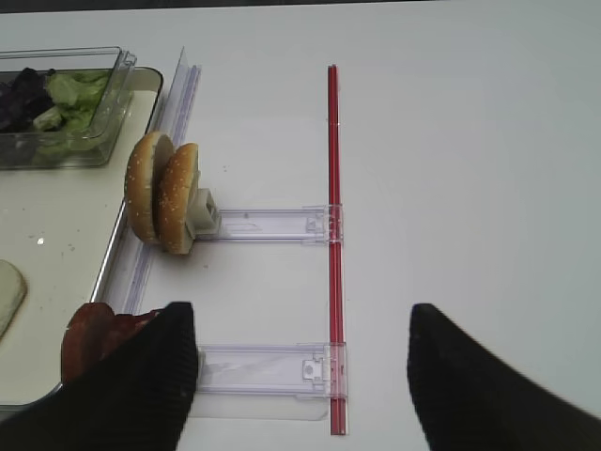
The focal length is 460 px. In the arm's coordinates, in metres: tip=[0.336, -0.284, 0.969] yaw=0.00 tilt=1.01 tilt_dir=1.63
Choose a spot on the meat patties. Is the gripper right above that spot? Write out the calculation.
Meat patties: at (93, 337)
Spot straight below the gripper: below the picture
Error right in the picture ≈ -0.146 m
Error up in the picture ≈ 0.065 m
Picture right, in the arm's axes = (cos(yaw), sin(yaw)) = (cos(0.00), sin(0.00)) = (1.000, 0.000)
Picture up, in the arm's axes = (-sin(yaw), cos(yaw)) = (0.000, 1.000)
Move = error right * picture right + error up * picture up = -0.146 * (1.000, 0.000) + 0.065 * (0.000, 1.000) = (-0.146, 0.065) m
Goal = tip + move = (0.336, -0.284) + (-0.146, 0.065) = (0.190, -0.219) m
Distance to move = sqrt((-0.146)^2 + 0.065^2) = 0.160 m
Lined up (within 0.02 m)? 0.160 >= 0.02, so no
